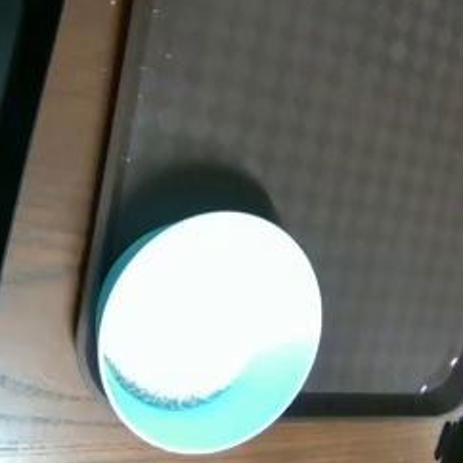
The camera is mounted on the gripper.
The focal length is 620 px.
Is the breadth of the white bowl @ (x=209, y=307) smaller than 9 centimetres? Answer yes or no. no
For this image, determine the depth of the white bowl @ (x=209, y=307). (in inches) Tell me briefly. Relative to the camera, the white bowl @ (x=209, y=307) sits at a depth of 13.1 inches.
